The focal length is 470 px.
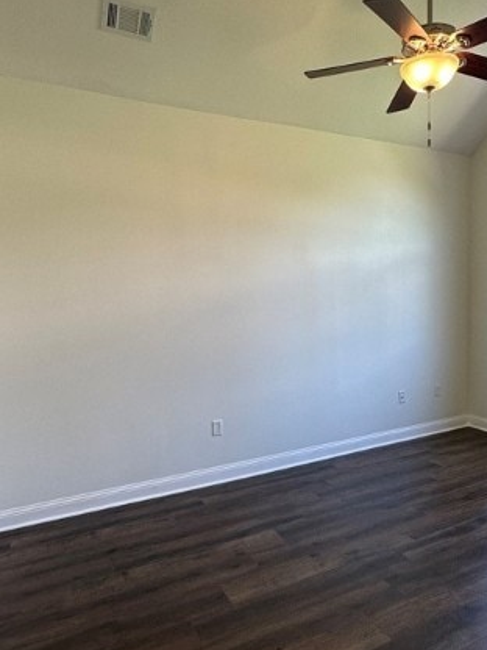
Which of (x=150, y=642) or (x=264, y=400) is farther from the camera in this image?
(x=264, y=400)

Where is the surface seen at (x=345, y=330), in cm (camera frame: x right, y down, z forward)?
(95, 6, 416)

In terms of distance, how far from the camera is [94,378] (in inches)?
133

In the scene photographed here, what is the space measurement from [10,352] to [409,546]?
8.92ft

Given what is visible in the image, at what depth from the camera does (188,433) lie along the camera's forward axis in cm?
364

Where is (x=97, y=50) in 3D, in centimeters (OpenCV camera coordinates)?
(-87, -169, 314)

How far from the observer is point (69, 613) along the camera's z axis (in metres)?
2.29

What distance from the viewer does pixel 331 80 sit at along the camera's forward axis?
359 cm

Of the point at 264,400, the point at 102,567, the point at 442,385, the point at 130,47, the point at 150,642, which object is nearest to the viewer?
the point at 150,642

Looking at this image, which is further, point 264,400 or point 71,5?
point 264,400

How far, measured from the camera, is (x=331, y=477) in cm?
364

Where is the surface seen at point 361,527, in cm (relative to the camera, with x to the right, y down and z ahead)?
(75, 127, 284)

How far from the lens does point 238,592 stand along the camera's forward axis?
2303 millimetres

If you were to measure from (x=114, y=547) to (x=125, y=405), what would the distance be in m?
0.96

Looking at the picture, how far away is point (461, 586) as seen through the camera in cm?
217

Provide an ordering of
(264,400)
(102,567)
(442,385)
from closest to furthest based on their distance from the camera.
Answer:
1. (102,567)
2. (264,400)
3. (442,385)

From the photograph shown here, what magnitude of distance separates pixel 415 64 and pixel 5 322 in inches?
108

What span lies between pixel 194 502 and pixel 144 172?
2.36 meters

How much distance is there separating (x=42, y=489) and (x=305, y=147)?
3.23m

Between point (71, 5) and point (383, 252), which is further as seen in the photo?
point (383, 252)

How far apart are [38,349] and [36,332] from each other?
0.37 feet

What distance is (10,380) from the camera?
10.5 ft

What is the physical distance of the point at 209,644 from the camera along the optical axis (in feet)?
6.48
